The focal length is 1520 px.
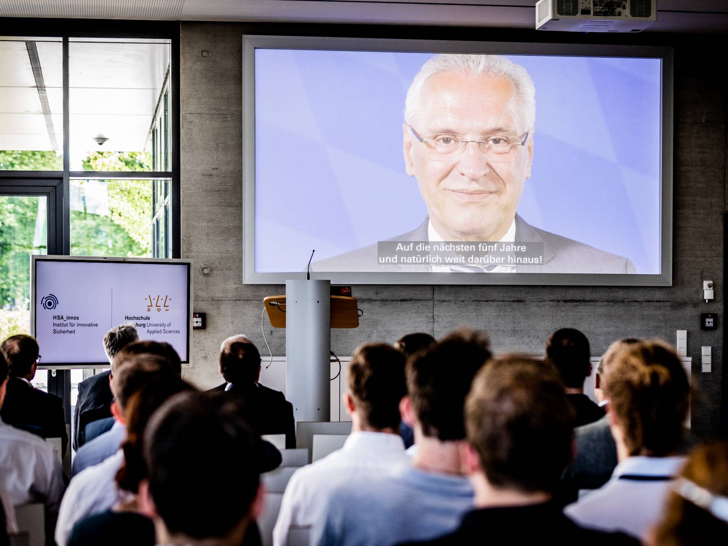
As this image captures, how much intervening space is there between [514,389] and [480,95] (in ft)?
38.1

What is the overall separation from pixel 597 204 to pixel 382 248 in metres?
2.10

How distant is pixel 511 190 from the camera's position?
46.2 ft

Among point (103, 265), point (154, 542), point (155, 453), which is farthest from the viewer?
point (103, 265)

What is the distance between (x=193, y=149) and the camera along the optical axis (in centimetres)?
1376

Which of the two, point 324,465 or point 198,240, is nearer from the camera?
point 324,465

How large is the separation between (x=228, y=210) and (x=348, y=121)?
1.35m

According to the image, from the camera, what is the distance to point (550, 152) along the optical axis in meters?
14.2

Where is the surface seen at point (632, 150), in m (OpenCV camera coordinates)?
(2.54, -1.15, 14.37)

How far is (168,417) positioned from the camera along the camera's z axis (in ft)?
8.66

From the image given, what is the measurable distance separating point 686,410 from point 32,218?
1078 centimetres

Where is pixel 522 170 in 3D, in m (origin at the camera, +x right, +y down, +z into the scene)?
(1.47, -0.95, 14.12)

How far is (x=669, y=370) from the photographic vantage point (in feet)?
12.5

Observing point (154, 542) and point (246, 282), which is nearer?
point (154, 542)

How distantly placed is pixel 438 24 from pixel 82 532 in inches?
448

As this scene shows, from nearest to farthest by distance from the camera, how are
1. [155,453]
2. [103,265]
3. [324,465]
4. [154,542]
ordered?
[155,453] < [154,542] < [324,465] < [103,265]

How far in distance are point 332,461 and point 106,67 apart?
414 inches

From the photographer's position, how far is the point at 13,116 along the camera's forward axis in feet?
47.1

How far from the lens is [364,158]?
45.5ft

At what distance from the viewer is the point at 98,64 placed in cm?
1408

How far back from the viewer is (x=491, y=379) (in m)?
2.72

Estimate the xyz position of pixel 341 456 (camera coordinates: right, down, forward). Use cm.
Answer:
(-6, 51, 427)

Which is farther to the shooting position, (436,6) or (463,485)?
(436,6)
